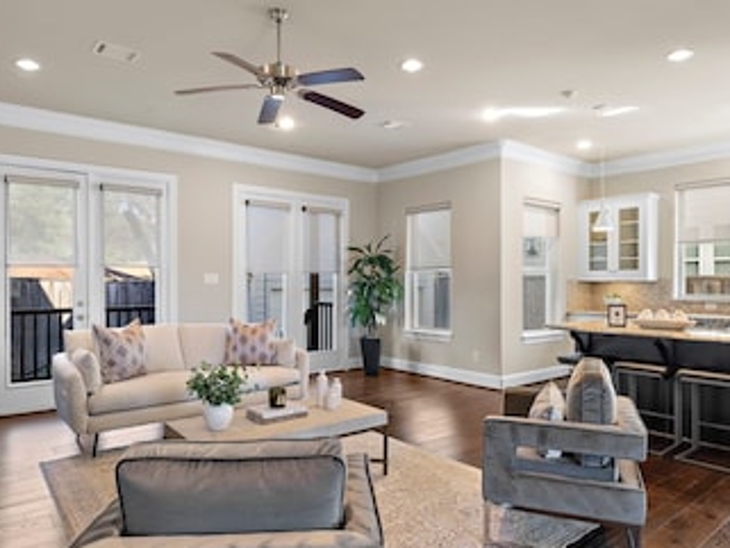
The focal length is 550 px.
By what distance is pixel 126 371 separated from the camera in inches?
182

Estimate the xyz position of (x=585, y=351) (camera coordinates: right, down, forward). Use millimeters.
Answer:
(2068, 727, 5072)

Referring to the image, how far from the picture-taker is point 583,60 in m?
4.09

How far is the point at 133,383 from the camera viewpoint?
4.44 metres

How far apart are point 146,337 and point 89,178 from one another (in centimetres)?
191

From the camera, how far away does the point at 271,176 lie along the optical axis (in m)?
7.13

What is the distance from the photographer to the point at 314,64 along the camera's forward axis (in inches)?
166

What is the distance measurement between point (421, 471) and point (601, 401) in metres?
1.53

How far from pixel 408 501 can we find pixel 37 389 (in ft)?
13.6

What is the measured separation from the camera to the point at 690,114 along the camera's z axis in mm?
5357

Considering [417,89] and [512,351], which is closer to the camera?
[417,89]

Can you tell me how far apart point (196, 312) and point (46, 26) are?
11.4 ft

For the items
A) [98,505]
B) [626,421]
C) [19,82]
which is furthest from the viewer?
[19,82]

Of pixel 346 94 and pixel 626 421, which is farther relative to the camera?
pixel 346 94

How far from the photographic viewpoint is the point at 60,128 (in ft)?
18.4

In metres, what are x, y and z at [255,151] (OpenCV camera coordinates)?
(-1.33, -1.50, 6.91)

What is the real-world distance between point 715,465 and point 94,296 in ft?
18.8

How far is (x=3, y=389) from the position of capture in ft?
17.4

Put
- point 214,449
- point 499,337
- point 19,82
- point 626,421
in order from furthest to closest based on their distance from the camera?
point 499,337
point 19,82
point 626,421
point 214,449

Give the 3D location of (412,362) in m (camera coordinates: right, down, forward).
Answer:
(0.68, 1.23, 7.59)

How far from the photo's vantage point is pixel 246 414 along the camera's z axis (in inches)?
145

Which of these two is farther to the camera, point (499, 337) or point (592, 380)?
point (499, 337)

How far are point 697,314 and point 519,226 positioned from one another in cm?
238
